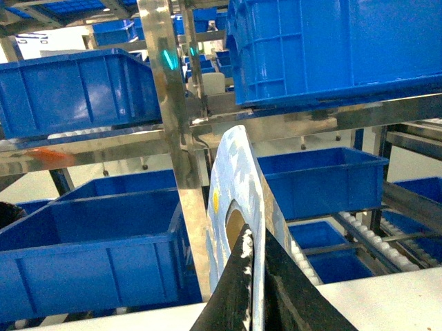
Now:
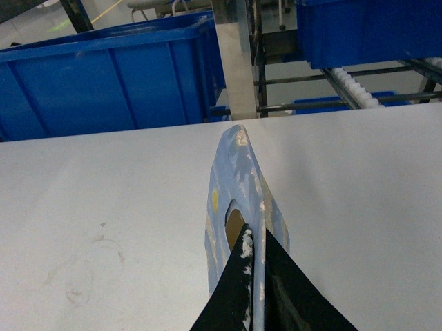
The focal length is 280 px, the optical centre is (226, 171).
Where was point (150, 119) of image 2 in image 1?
[133, 295]
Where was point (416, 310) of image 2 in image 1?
out of view
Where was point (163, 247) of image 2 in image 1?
out of view
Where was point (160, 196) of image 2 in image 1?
out of view
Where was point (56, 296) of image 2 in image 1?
out of view
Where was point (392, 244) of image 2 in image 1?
out of view
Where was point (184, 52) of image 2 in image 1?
[164, 248]
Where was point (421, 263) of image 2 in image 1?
out of view
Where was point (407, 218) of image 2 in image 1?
out of view
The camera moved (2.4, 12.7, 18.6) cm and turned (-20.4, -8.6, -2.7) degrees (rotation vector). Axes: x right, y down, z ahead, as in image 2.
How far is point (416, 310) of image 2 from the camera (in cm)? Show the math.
In image 1: out of view, so can't triangulate
Depth by eye ≈ 20.4 cm
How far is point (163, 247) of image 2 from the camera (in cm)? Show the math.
In image 1: out of view, so can't triangulate
Depth by eye ≈ 28.0 cm
